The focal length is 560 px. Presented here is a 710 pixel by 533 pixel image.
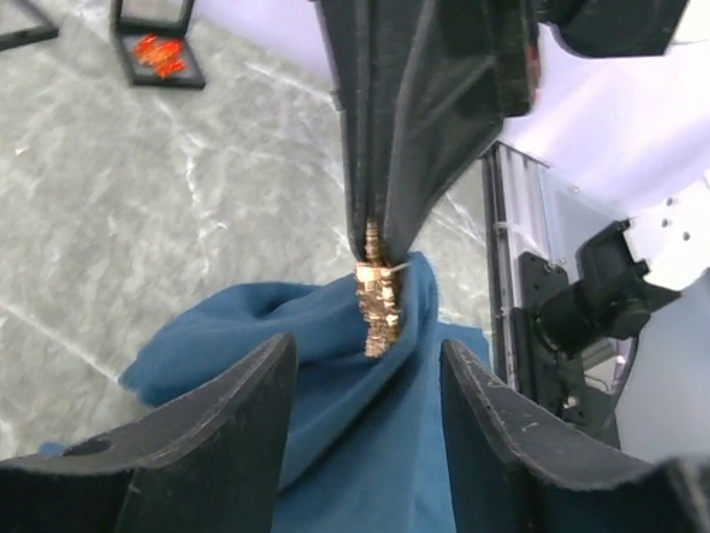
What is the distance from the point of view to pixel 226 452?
0.089m

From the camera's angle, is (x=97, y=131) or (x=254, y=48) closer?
(x=97, y=131)

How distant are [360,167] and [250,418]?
75mm

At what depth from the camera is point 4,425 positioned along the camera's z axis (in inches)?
12.70

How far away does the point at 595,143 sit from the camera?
742 mm

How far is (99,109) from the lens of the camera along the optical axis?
477 millimetres

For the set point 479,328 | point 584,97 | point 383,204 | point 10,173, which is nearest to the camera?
point 383,204

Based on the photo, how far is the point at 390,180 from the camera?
147mm

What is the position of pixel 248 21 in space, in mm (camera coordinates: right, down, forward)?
(-119, -277, 642)

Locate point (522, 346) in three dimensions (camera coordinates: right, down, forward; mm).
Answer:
(168, 81, 547)

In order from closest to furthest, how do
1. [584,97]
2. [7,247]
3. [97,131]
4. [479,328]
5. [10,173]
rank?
1. [7,247]
2. [10,173]
3. [97,131]
4. [479,328]
5. [584,97]

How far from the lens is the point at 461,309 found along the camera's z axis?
0.546 m

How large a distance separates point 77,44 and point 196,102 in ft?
0.353

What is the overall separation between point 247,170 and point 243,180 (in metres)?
0.014

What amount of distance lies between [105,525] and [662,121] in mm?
808

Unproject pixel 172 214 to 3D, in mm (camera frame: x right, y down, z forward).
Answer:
(-145, -41, 452)

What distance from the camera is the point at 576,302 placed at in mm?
527

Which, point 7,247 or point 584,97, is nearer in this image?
point 7,247

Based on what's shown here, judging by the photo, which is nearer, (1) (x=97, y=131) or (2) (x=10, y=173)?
(2) (x=10, y=173)

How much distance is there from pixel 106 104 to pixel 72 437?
284 mm

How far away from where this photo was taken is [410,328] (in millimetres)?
152

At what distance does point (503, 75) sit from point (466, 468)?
5.34 inches

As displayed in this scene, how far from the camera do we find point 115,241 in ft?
1.369
